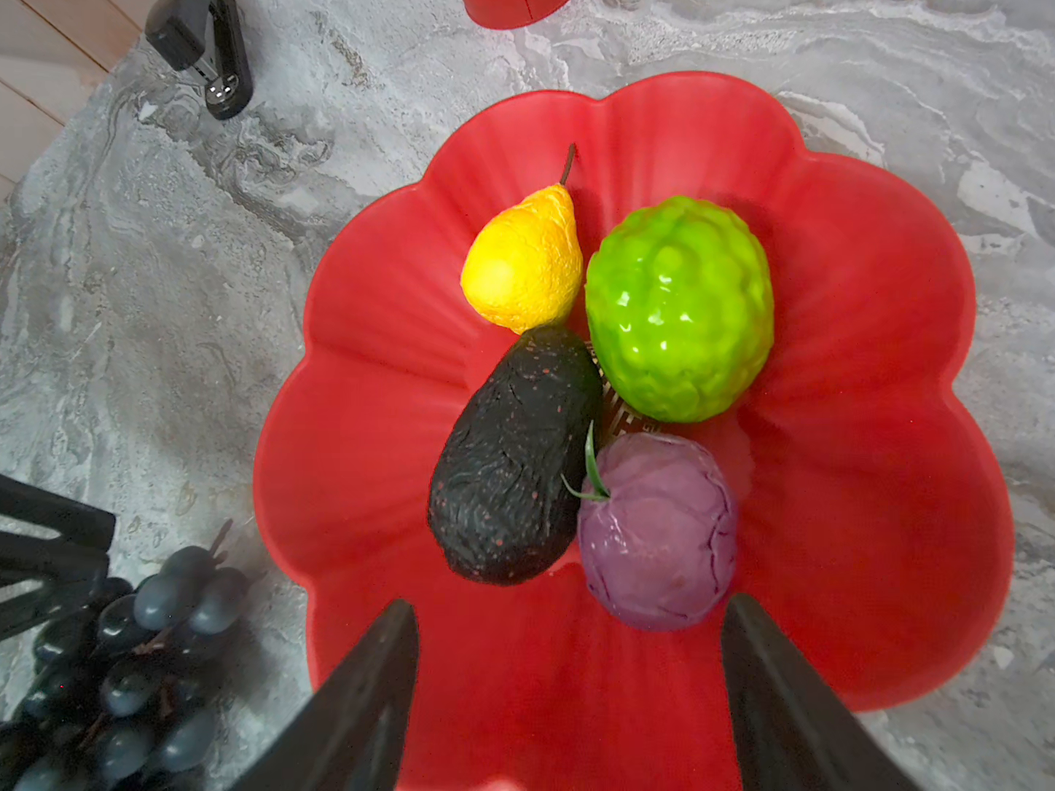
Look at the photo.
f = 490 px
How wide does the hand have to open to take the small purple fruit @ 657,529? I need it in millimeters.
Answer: around 47 mm
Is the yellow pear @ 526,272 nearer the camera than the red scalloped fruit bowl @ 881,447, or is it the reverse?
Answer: the red scalloped fruit bowl
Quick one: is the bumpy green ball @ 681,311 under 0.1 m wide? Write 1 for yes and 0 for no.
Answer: 1
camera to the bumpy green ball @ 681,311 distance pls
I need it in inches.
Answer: around 5.8 in
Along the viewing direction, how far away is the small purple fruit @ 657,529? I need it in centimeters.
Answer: around 14.1 cm
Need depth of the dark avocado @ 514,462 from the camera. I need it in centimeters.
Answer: around 15.9 cm
